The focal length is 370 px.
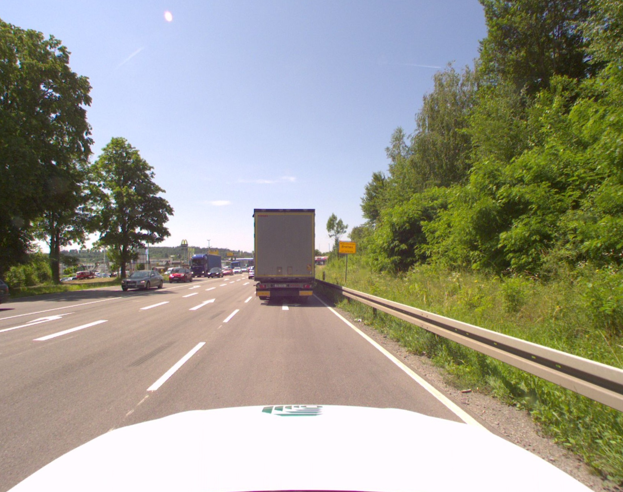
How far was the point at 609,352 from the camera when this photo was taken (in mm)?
5832

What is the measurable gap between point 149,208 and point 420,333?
45.1 m

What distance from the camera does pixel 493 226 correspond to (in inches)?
523

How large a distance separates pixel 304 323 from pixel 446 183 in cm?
2056

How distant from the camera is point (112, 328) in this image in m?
9.09

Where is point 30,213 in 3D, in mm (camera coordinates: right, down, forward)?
(-20091, -2309, 25430)

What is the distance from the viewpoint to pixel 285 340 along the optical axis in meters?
7.79

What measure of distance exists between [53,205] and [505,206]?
26243 millimetres

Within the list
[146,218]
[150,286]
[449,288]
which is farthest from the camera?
[146,218]

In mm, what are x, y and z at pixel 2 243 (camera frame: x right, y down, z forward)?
(-21573, -150, 24603)

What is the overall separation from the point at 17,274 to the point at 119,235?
485 inches

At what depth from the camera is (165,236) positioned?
53.0 meters

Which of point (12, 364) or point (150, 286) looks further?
point (150, 286)

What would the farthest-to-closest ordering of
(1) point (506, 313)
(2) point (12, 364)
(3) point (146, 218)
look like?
(3) point (146, 218) > (1) point (506, 313) > (2) point (12, 364)

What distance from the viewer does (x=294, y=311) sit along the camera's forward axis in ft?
43.4

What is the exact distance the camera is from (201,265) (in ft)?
202

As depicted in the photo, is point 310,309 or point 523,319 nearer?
point 523,319

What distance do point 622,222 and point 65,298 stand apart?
2334 centimetres

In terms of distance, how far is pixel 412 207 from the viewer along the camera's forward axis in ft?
68.0

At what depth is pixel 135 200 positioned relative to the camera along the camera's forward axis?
139 ft

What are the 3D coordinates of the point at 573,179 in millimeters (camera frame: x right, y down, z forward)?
(7719, -1904, 11724)

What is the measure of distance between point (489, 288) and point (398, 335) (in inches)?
162
